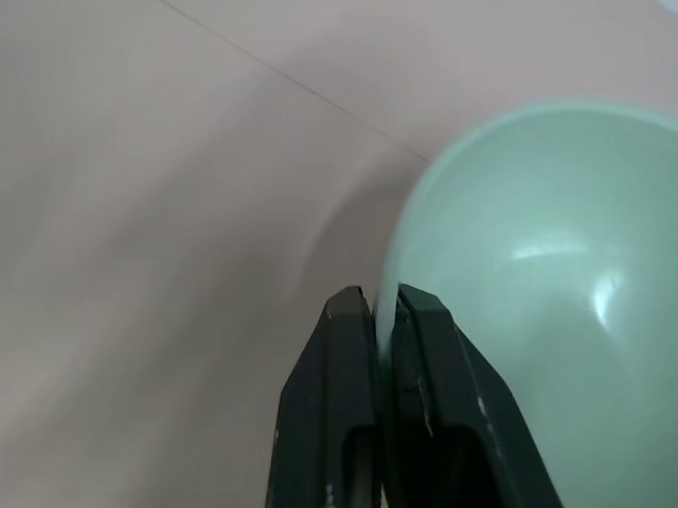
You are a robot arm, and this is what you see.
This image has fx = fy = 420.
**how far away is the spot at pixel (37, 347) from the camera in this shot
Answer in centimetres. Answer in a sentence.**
From the lens, the spot at pixel (37, 347) is about 10.6 centimetres away.

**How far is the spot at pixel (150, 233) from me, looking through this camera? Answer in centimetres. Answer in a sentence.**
The estimated depth of the spot at pixel (150, 233) from the camera is 12.9 centimetres.

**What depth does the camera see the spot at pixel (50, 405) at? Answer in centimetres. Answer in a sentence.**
Looking through the camera, the spot at pixel (50, 405) is about 10.1 centimetres away.

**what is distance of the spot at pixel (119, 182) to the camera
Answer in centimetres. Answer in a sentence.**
The z-distance from the camera to the spot at pixel (119, 182) is 13.4 centimetres.

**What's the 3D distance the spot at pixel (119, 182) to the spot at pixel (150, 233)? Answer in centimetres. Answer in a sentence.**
Going straight from the spot at pixel (119, 182) to the spot at pixel (150, 233) covers 2.1 centimetres.

